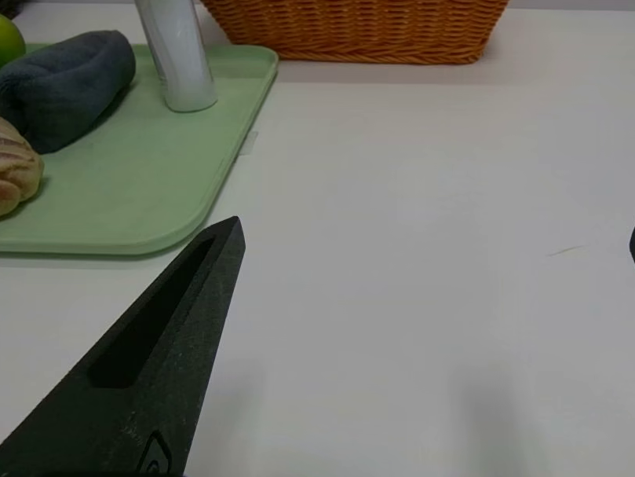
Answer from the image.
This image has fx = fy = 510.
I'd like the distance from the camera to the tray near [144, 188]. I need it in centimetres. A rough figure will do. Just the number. 33
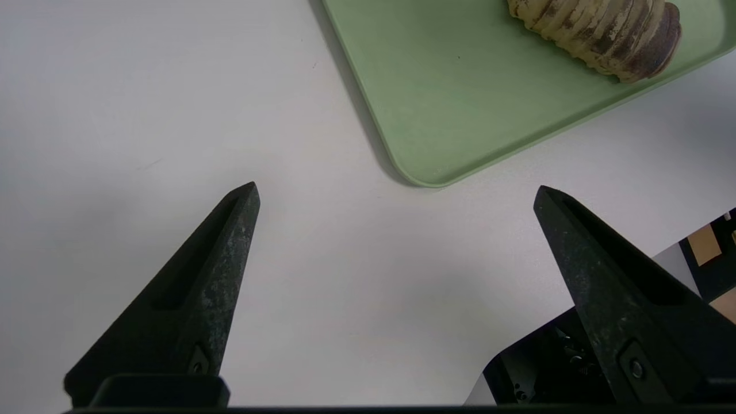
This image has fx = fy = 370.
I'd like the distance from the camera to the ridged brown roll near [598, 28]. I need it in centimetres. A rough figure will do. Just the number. 28
